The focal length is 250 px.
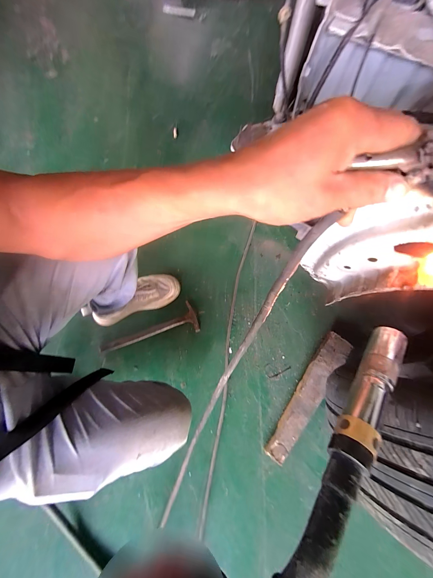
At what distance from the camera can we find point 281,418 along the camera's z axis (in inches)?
26.92

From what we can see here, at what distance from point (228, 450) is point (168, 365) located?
0.284 m

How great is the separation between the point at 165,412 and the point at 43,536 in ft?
1.871

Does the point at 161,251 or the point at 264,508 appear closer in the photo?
the point at 264,508

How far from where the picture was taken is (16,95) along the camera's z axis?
1018 millimetres

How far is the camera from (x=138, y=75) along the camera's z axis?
3.623 ft

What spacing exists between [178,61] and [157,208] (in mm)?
1352

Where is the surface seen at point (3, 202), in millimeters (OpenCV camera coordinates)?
(-206, -83, 235)

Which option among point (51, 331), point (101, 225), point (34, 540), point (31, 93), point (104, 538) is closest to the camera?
point (101, 225)

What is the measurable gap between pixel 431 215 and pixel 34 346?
1.803ft

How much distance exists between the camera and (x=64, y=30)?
1117mm

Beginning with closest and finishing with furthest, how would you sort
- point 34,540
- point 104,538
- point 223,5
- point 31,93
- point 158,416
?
1. point 158,416
2. point 104,538
3. point 34,540
4. point 31,93
5. point 223,5

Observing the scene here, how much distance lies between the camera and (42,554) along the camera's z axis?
604 millimetres

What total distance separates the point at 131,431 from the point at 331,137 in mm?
516

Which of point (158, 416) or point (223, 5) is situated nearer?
point (158, 416)

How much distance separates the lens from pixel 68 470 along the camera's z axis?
394 millimetres

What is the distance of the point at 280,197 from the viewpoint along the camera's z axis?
16.2 centimetres

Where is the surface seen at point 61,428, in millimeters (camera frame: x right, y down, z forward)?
(-263, 235, 411)

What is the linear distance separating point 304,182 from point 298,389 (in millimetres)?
666

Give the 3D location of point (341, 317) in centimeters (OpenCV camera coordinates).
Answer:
(38.3, 8.7, 76.1)

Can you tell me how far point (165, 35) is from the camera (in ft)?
3.742

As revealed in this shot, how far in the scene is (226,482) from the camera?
648 mm

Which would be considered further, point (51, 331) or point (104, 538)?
point (104, 538)
